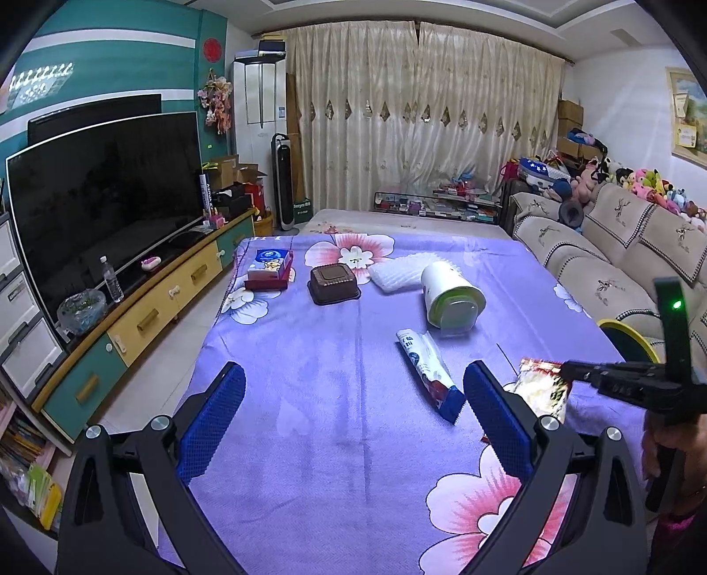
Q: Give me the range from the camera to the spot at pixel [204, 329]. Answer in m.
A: approx. 1.36 m
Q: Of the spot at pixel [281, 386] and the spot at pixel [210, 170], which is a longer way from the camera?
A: the spot at pixel [210, 170]
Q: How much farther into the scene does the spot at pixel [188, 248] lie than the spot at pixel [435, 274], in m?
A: approx. 1.04 m
